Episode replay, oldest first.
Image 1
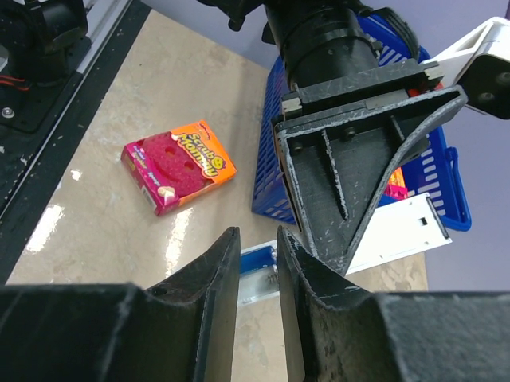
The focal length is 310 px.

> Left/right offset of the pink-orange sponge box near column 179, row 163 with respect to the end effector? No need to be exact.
Left: 12cm
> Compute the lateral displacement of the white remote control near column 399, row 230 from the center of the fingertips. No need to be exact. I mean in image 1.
Right: 8cm
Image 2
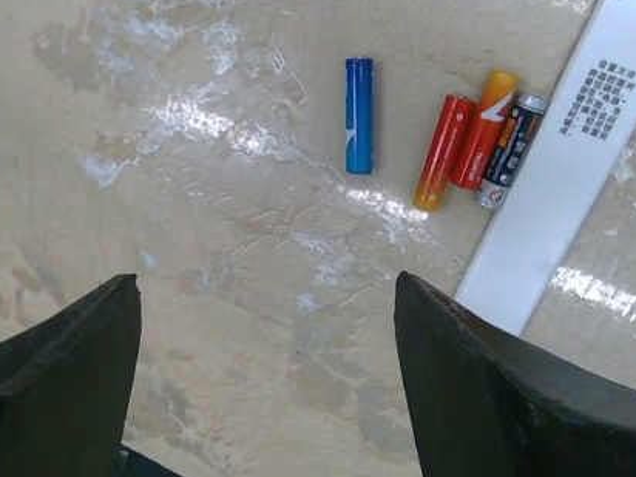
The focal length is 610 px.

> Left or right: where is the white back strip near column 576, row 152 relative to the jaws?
Right
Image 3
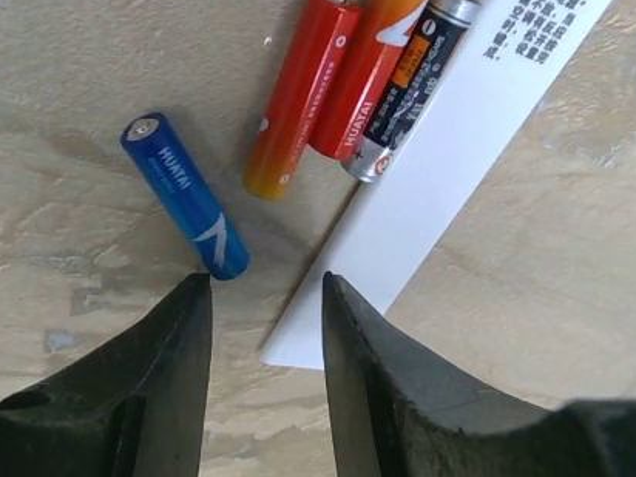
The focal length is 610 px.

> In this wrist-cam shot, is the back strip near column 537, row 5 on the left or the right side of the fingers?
Right
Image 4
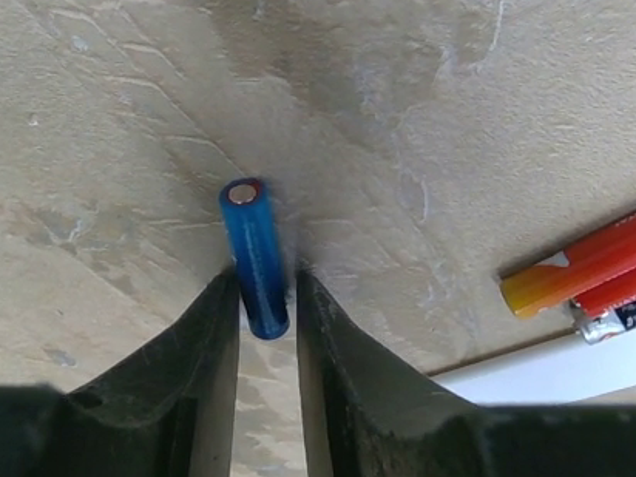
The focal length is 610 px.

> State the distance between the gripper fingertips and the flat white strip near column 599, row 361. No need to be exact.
9cm
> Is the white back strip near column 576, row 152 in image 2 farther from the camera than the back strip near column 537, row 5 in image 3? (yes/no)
Yes
